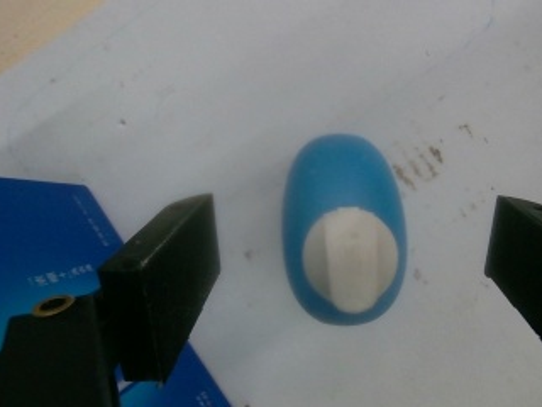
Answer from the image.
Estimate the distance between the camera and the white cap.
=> approx. 0.117 meters
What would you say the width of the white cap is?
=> approx. 0.032 meters
